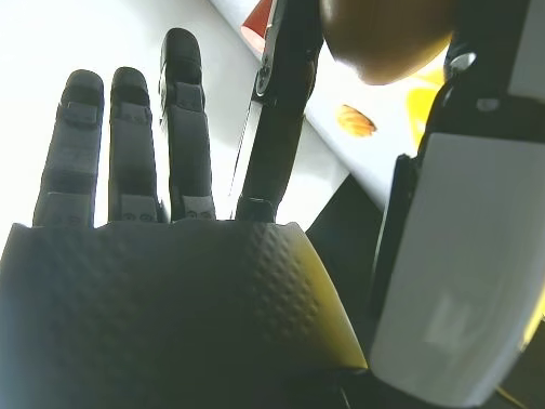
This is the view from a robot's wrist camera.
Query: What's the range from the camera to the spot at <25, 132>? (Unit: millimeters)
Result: Depth: 272 millimeters.
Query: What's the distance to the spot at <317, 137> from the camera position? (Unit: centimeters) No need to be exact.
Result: About 53 centimeters from the camera.
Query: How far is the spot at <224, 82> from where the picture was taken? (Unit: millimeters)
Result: About 377 millimeters.
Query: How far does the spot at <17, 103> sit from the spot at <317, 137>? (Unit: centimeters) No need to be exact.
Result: About 38 centimeters.
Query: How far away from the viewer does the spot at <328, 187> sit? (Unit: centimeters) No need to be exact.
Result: About 61 centimeters from the camera.
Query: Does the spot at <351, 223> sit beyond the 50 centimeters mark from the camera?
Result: Yep.
